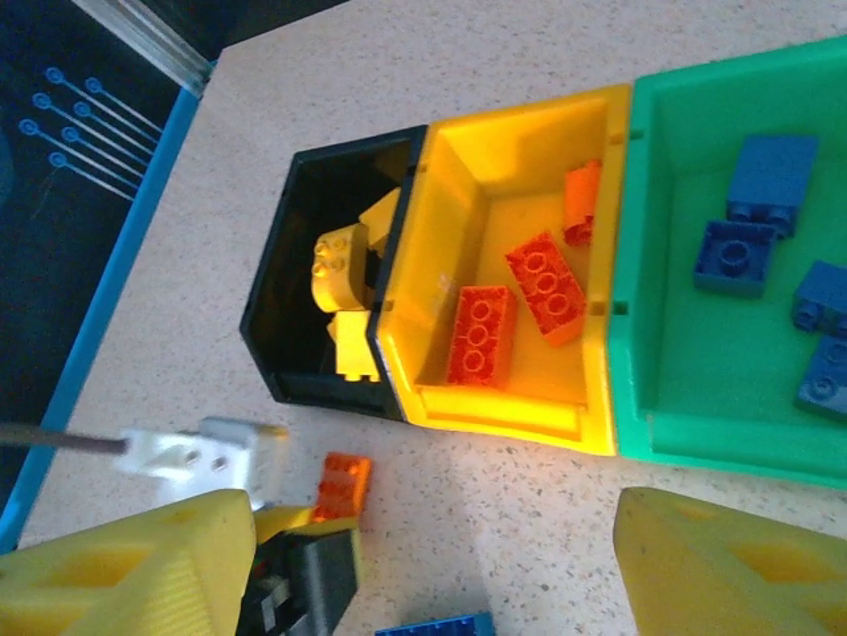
whats the distance to the green bin at 662,293 from the gripper fingers
A rough figure will do. About 227 mm.
Give me the depth of the yellow bin at 503,412. A rough figure will do. Roughly 273 mm from the viewpoint.
How far off is the black bin at 271,319 from whoever took this picture? A rough figure will do. Estimated at 363 mm.
What lateral correction lines the TCP up with the black bin at 271,319? A rough figure will do. Should be 110 mm to the left.
How much do the fingers need to go left or right to get in line with the yellow bin at 503,412? A rough figure will do. From here, 39 mm to the right.
